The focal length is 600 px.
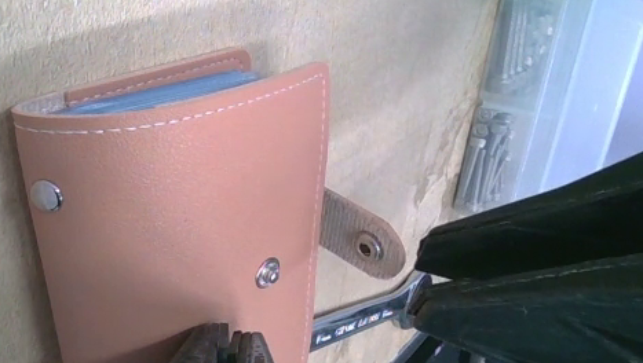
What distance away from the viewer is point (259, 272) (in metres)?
0.151

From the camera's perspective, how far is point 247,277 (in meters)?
0.147

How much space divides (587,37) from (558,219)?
189 mm

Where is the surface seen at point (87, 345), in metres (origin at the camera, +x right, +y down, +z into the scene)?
(-0.052, 0.037, 0.125)

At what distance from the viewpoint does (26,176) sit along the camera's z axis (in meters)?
0.112

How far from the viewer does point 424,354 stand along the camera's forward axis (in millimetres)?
390

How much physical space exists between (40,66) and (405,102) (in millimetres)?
175

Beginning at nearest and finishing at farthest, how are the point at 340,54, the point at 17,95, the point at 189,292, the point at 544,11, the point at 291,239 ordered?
the point at 17,95, the point at 189,292, the point at 291,239, the point at 340,54, the point at 544,11

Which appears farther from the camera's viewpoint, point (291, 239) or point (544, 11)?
point (544, 11)

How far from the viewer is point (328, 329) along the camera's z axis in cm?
25.1

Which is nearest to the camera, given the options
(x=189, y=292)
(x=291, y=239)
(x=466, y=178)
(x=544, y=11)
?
(x=189, y=292)

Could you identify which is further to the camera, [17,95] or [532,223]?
[532,223]

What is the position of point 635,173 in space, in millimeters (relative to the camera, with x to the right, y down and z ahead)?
(80, -1, 162)

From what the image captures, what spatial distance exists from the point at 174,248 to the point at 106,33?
48mm

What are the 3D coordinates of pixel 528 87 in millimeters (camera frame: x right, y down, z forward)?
(106, -48, 326)

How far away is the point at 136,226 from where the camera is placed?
11.7 centimetres

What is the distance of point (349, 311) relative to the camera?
26.6 centimetres

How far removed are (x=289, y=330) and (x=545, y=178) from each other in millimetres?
219

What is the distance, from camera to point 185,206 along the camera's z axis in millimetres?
123

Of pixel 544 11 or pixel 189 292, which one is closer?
pixel 189 292

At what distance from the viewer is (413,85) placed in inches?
10.49

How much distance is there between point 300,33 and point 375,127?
0.229 ft

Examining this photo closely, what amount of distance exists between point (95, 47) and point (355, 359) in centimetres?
22.0
